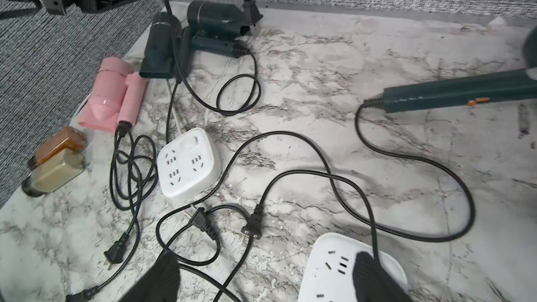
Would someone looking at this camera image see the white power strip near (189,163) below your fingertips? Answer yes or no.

No.

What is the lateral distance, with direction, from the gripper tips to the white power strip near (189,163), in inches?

Lining my fingers up with the white power strip near (189,163) takes a sideways move of 5.1 inches left.

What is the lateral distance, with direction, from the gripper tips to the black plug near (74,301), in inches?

Lining my fingers up with the black plug near (74,301) takes a sideways move of 11.2 inches left.

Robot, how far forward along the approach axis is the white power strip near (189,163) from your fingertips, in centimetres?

To be level with the white power strip near (189,163), the gripper must still advance 26.6 centimetres.

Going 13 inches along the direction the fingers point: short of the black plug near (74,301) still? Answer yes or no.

No

